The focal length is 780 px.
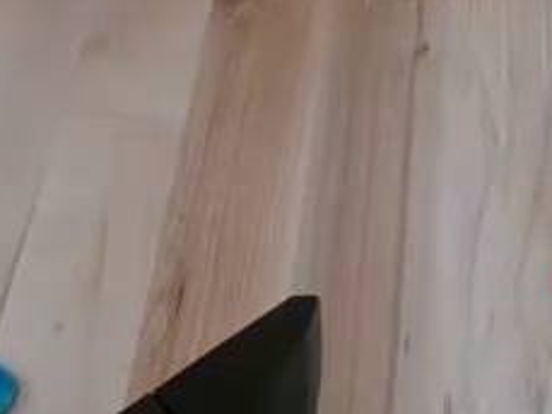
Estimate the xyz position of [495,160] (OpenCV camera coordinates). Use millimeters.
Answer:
(73, -15, 251)

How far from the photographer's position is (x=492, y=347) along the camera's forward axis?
22.5 centimetres

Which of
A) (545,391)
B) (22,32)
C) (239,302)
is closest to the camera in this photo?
(545,391)

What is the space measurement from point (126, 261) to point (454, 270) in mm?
102

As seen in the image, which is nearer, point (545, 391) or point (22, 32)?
point (545, 391)

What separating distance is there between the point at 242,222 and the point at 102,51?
8.6cm

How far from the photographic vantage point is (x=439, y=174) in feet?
0.823

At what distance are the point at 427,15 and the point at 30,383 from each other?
0.179 metres

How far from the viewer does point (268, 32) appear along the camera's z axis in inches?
11.16

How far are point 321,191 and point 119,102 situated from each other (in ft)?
0.258

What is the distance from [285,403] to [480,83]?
0.662ft

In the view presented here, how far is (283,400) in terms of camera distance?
3.29 inches

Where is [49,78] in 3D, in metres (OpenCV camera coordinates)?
(-0.078, -0.045, 0.287)

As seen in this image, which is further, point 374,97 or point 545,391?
point 374,97

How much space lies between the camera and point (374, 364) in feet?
0.749

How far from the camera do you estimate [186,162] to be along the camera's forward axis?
0.265 metres

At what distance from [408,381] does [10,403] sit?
0.377 feet

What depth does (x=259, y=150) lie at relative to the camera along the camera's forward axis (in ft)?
0.865

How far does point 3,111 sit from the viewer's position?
0.283 metres

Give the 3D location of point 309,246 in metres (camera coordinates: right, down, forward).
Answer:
(0.011, 0.012, 0.247)

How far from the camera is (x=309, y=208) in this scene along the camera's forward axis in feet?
0.827

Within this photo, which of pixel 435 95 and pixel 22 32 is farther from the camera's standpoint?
pixel 22 32

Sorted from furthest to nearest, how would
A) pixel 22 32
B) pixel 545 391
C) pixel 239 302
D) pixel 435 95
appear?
pixel 22 32
pixel 435 95
pixel 239 302
pixel 545 391
